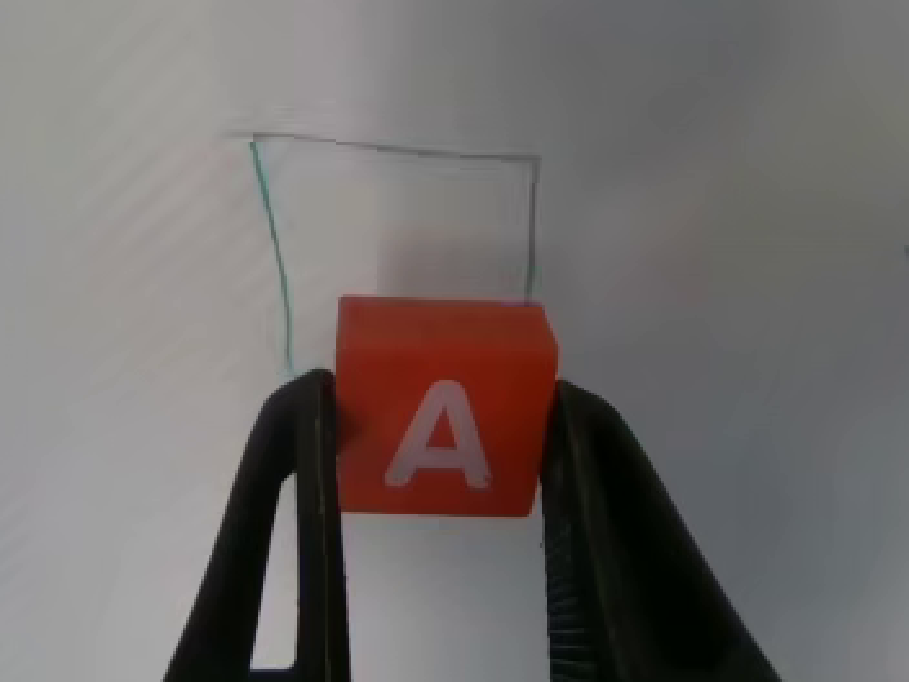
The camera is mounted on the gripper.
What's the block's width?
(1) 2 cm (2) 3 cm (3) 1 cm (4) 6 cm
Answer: (2) 3 cm
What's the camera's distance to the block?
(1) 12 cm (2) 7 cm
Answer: (1) 12 cm
